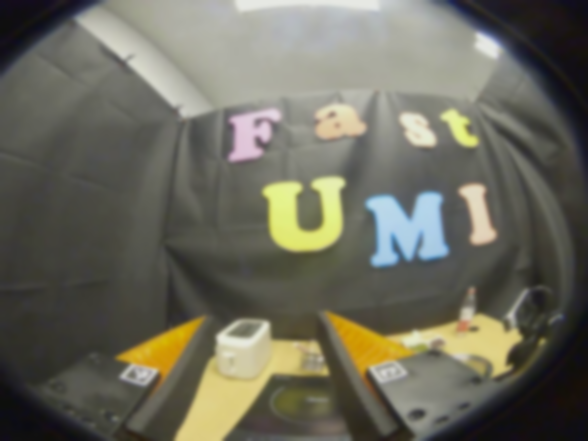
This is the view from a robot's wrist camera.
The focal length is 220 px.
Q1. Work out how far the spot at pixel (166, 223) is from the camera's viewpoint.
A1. Approximately 97.7 cm

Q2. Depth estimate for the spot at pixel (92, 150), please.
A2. Approximately 52.9 cm

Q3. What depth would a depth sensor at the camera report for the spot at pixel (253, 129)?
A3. Approximately 105.2 cm

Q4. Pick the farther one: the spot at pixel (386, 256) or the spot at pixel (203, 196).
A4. The spot at pixel (203, 196)

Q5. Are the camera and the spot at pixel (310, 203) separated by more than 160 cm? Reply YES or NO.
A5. NO

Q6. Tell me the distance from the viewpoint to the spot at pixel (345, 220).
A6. Approximately 88.6 cm

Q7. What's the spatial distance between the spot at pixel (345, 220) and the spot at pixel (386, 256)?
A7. Approximately 24.2 cm

